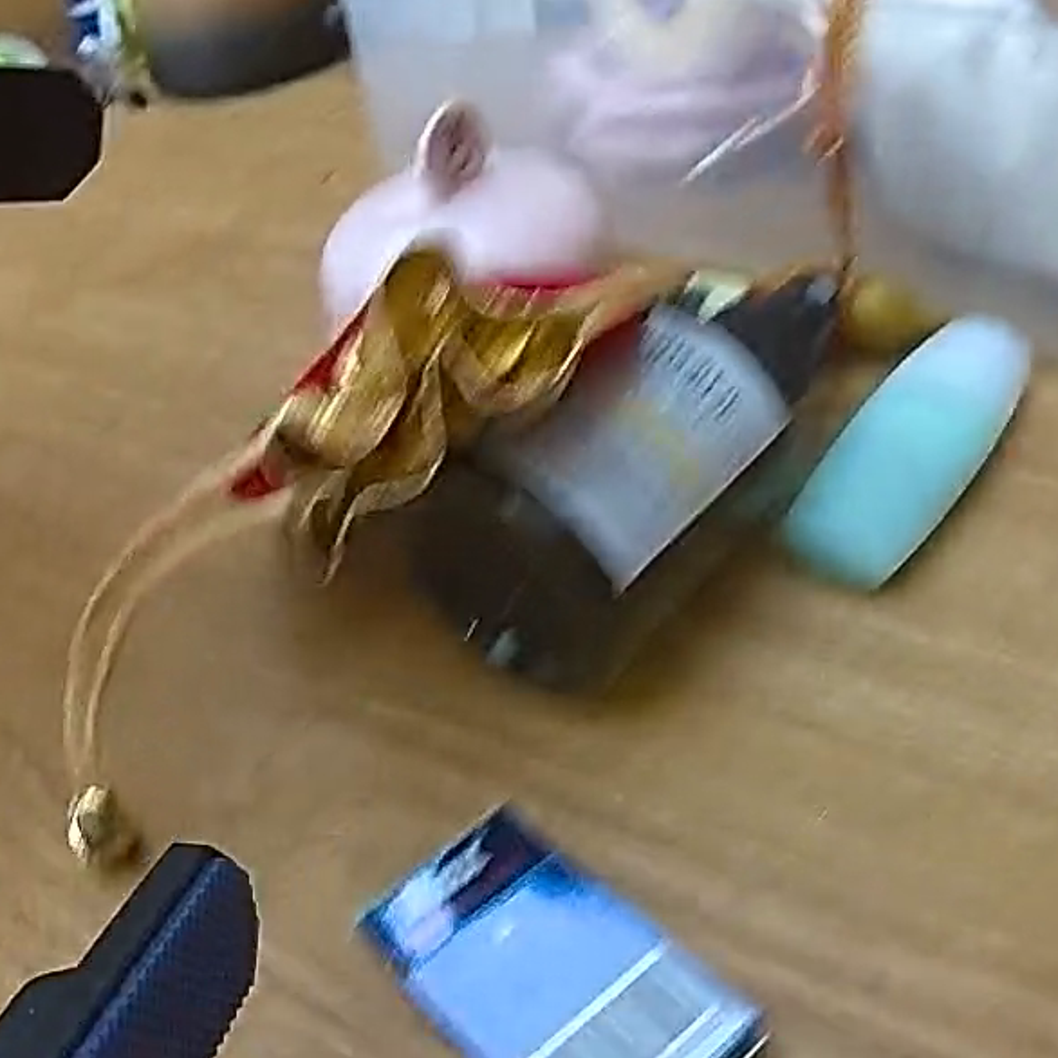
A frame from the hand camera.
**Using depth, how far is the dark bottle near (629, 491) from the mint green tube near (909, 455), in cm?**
6.2 cm

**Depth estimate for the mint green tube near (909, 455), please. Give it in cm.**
18.9 cm

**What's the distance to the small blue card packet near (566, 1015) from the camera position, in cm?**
12.5 cm

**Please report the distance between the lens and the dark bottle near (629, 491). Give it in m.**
0.148 m

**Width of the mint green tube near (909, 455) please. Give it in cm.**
2.5 cm

